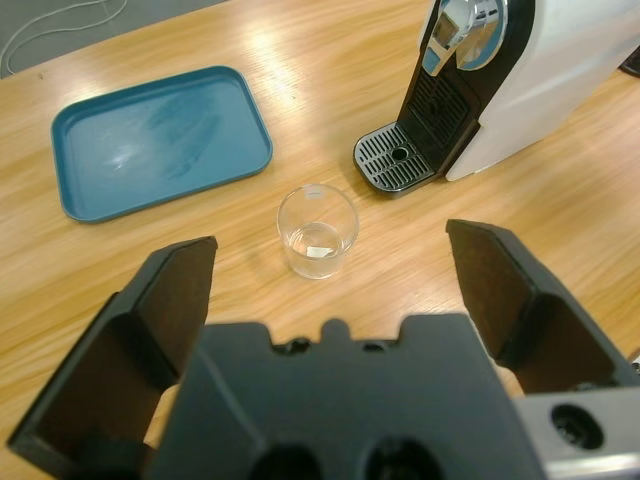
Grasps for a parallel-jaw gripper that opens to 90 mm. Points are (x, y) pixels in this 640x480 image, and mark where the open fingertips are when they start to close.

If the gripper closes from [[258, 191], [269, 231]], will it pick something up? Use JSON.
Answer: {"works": false, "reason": "finger_hits_object"}

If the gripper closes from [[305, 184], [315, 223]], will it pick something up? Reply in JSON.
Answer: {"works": true}

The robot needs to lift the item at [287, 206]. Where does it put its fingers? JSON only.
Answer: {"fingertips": [[269, 227], [364, 236]]}

